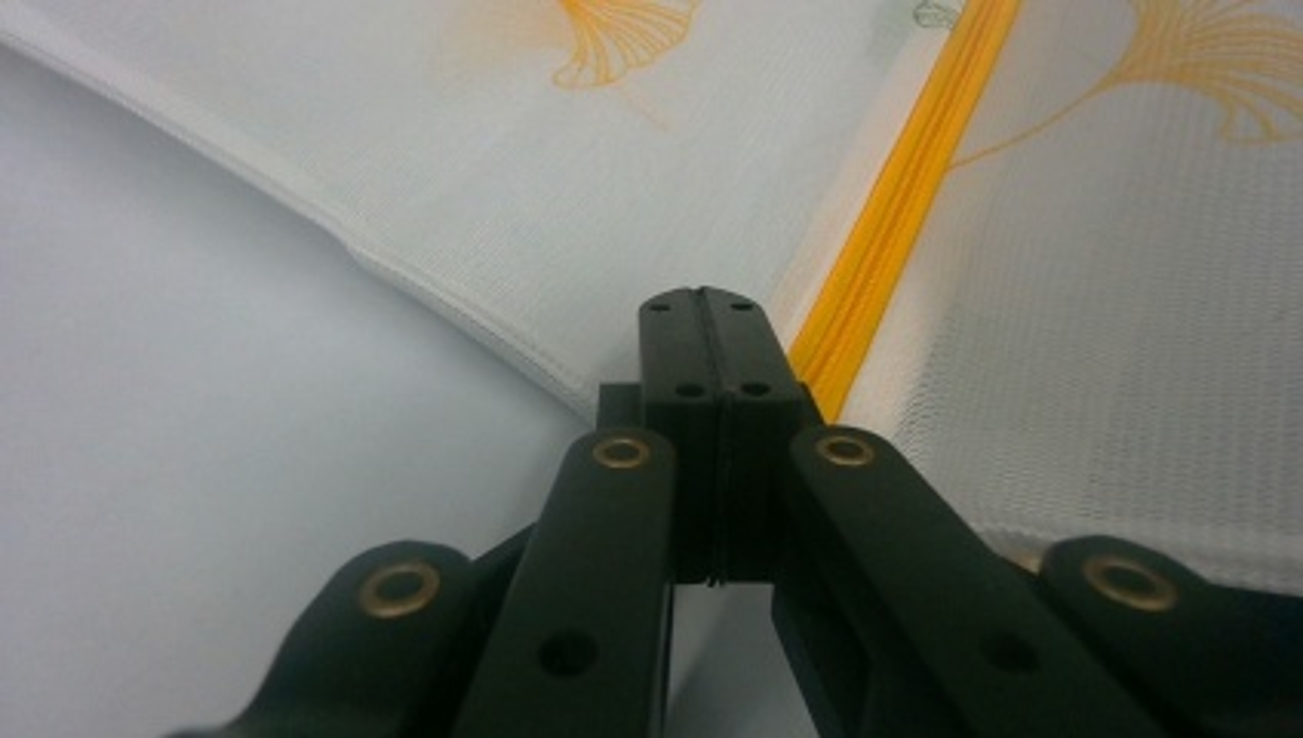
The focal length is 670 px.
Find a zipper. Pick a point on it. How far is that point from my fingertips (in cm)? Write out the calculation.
Where the fingertips would meet: at (681, 340), depth ≈ 10.8 cm
Zipper: at (905, 170), depth ≈ 13.2 cm
Ahead = object depth − fingertip depth = 13.2 − 10.8 = 2.4 cm
Right of the fingertips ≈ 4.6 cm
Down from the fingertips ≈ -3.5 cm
Straight-line distance = √(ahead² + right² + down²) = √(2.4² + 4.6² + (-3.5)²) = 6.3 cm
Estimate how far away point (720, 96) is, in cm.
14.6
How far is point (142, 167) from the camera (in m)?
0.129
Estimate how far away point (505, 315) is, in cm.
11.7
